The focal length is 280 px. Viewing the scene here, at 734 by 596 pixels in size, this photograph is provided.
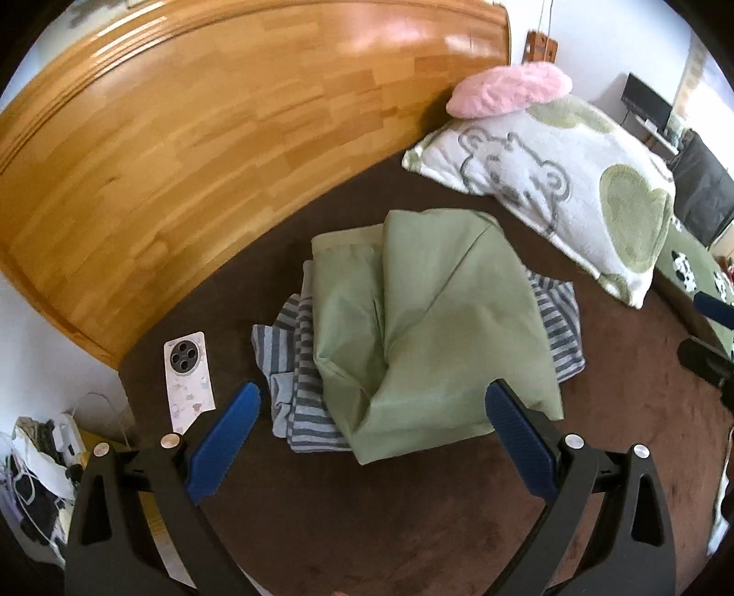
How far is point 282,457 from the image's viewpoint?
0.302m

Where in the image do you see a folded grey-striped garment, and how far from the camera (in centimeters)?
(294,358), 31.4 centimeters

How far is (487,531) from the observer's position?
26.0 centimetres

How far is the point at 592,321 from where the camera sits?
0.420 m

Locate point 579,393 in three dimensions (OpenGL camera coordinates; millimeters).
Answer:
(342, -141, -355)

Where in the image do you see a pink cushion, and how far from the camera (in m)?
[509, 90], 0.403 m

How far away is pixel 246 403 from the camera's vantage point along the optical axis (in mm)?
99

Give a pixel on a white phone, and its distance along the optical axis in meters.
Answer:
(188, 381), 0.331 meters

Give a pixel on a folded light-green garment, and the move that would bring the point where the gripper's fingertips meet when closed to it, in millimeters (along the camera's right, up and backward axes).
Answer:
[427, 321], offset (60, 20, -157)

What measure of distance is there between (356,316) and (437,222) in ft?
0.575

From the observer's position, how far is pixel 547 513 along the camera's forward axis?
4.2cm

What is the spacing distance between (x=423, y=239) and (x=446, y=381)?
194 millimetres

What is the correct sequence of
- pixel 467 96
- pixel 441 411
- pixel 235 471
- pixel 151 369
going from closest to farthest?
1. pixel 441 411
2. pixel 235 471
3. pixel 151 369
4. pixel 467 96

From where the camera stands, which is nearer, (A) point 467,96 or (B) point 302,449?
(B) point 302,449

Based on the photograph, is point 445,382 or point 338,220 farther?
point 338,220

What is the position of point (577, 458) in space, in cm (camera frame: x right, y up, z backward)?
(5.9, -4.3, -5.5)

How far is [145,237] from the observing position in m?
0.300

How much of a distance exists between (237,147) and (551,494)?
47.1 centimetres

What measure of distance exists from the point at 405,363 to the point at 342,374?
65 mm

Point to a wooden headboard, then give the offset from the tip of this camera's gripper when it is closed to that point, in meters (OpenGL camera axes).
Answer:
(207, 138), offset (-0.220, 0.266, -0.164)

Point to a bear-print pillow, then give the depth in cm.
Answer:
(564, 184), 43.5 cm

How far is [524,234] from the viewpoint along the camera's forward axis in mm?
508

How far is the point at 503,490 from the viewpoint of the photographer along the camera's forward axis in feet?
0.946
